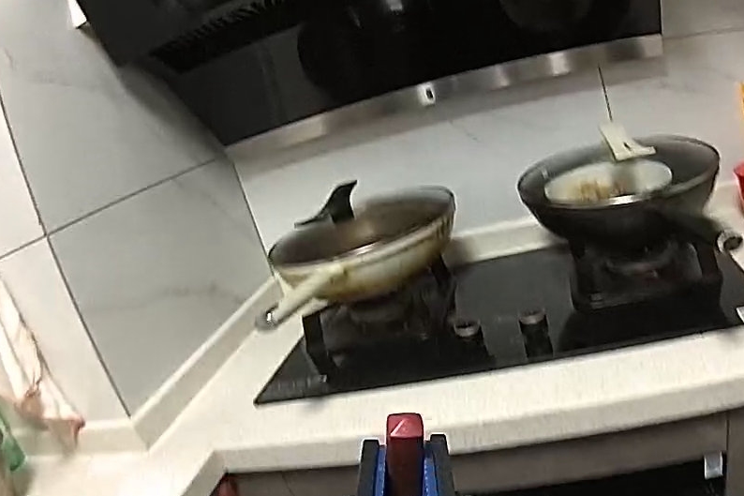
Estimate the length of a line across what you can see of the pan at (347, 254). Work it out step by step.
Physical span ≈ 30.1 cm
Opposite edges: (272, 266), (453, 211)
Apparent span = √((453 − 272)² + (266 − 211)²) = 189 px
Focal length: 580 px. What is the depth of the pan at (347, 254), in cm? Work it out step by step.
Depth = focal length × physical span ÷ apparent span = 580 × 30.1 ÷ 189 = 92.4 cm
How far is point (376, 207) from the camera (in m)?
0.947
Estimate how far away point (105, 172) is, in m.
0.837
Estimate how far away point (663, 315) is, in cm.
74.5
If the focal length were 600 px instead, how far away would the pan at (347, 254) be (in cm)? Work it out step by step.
Depth = focal length × physical span ÷ apparent span = 600 × 30.1 ÷ 189 = 95.6 cm
